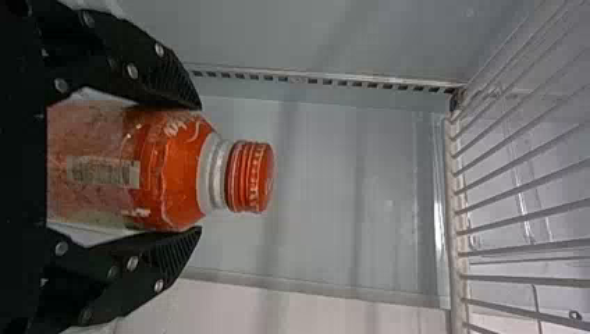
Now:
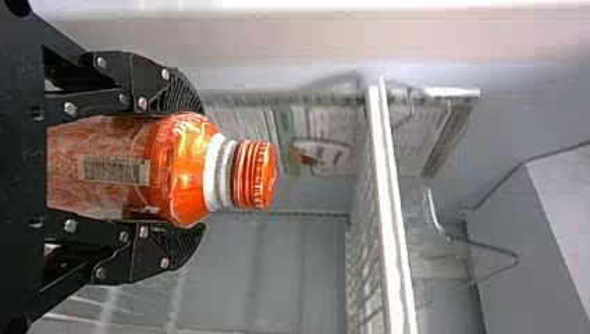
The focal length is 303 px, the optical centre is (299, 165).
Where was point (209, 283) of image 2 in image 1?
hidden
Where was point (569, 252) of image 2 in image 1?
out of view
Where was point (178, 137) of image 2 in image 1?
moved
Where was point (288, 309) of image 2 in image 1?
[335, 249]
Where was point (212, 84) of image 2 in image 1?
out of view
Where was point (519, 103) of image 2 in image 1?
out of view
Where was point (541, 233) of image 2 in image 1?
out of view
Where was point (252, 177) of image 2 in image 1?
moved
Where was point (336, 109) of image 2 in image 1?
out of view
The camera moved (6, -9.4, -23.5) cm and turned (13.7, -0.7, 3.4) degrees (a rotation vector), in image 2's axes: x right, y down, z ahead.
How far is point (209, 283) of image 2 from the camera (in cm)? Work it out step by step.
In image 1: hidden, so can't triangulate
Estimated depth ≈ 51.1 cm
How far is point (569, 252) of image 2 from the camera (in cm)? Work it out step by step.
In image 1: out of view, so can't triangulate
Estimated depth ≈ 29.9 cm
